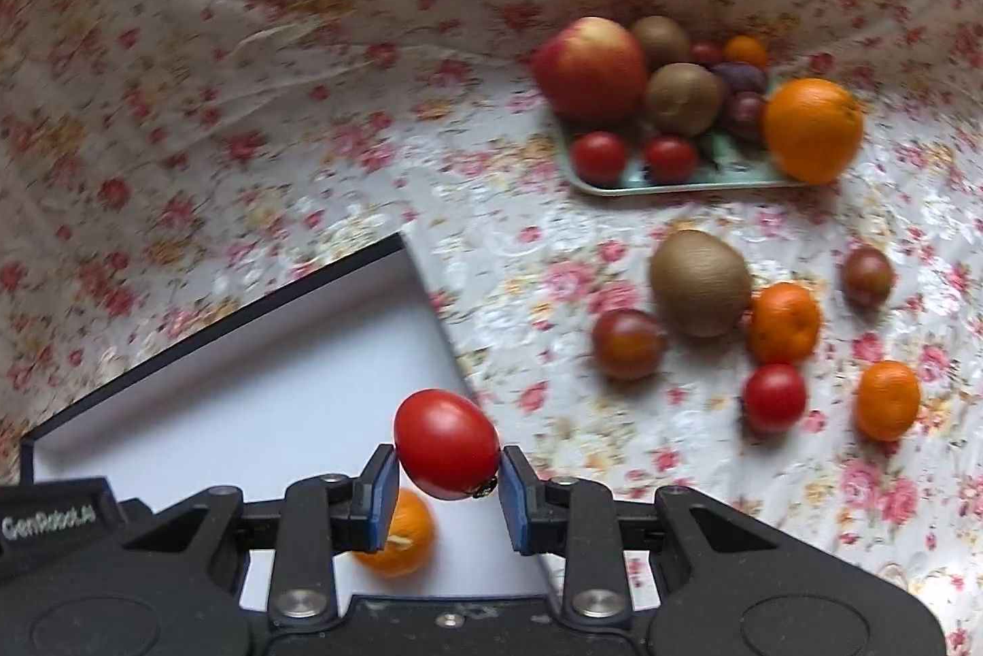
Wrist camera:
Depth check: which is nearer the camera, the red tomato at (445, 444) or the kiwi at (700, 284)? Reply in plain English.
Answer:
Looking at the red tomato at (445, 444) and the kiwi at (700, 284), what sits nearer the lens is the red tomato.
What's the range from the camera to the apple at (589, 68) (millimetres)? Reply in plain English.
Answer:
The apple at (589, 68) lies at roughly 261 mm from the camera.
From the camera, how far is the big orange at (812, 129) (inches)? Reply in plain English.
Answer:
The big orange at (812, 129) is at a depth of 8.4 in.
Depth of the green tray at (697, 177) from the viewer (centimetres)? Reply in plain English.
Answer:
From the lens, the green tray at (697, 177) is about 28.0 cm away.
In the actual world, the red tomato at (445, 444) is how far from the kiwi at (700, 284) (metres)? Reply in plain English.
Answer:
The red tomato at (445, 444) and the kiwi at (700, 284) are 0.154 m apart.
